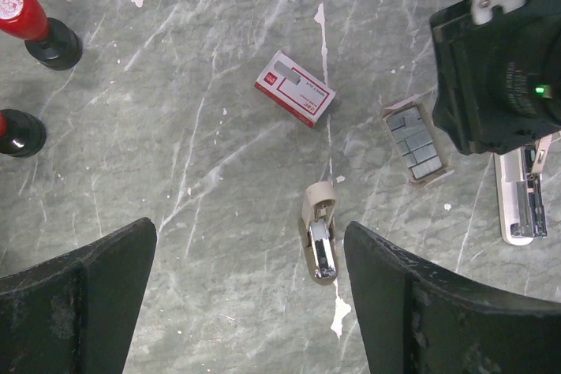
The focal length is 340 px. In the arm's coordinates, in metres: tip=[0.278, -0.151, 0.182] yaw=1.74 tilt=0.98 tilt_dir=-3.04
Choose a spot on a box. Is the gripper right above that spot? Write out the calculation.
Box: at (285, 82)
Going straight down, the gripper lands at: (239, 222)
Offset right in the picture ~ 0.039 m
Offset up in the picture ~ 0.130 m
Picture right, in the arm's axes = (cos(yaw), sin(yaw)) = (cos(1.74), sin(1.74)) = (-0.168, 0.986)
Picture up, in the arm's axes = (-sin(yaw), cos(yaw)) = (-0.986, -0.168)
Move = offset right * picture right + offset up * picture up = 0.039 * (-0.168, 0.986) + 0.130 * (-0.986, -0.168) = (-0.135, 0.017) m
Goal = tip + move = (0.278, -0.151) + (-0.135, 0.017) = (0.143, -0.134) m
Distance to move = sqrt((-0.135)**2 + 0.017**2) = 0.136 m
Lined up (within 0.02 m)? 0.136 >= 0.02, so no
